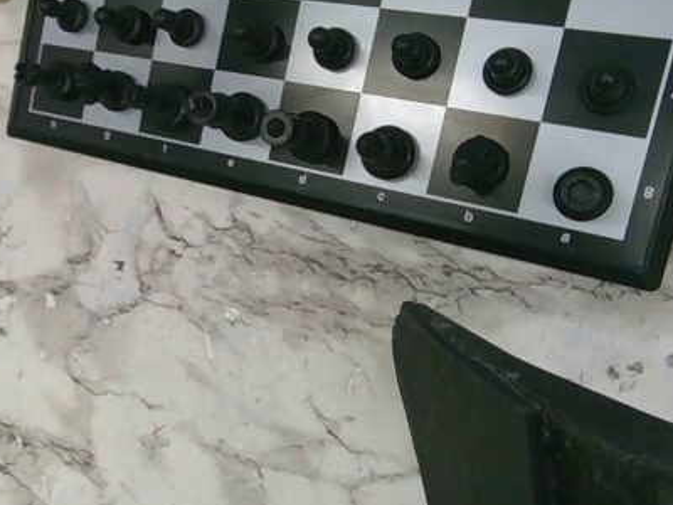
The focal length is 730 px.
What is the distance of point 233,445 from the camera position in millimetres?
321

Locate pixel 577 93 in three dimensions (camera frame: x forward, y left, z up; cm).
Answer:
(25.5, -7.8, 5.3)

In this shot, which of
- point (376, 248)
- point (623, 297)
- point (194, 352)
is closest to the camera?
point (623, 297)

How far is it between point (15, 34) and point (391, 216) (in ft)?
0.72

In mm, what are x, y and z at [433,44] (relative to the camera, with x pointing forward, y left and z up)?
(266, -33, 74)

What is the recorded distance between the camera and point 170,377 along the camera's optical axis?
1.080 ft

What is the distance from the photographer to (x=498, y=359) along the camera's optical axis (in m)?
0.11

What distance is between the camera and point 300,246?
1.005 ft

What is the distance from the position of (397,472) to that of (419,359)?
175 millimetres

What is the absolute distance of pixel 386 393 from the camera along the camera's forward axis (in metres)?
0.30

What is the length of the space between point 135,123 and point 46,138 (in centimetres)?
5.2

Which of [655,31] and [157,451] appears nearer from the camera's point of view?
[655,31]

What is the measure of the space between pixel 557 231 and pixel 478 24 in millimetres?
76

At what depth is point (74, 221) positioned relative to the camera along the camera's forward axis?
0.34 metres

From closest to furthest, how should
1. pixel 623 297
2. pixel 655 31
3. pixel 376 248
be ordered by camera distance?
pixel 655 31
pixel 623 297
pixel 376 248

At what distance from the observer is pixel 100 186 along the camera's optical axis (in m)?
0.34

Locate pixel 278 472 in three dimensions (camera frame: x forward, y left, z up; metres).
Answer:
(0.314, 0.026, -0.093)

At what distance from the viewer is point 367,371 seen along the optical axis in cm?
30.0

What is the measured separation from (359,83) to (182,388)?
0.15 meters

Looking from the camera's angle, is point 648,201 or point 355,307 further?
point 355,307

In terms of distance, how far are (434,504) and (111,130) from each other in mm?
237

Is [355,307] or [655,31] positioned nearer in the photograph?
[655,31]

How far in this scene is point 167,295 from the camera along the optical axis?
12.89 inches
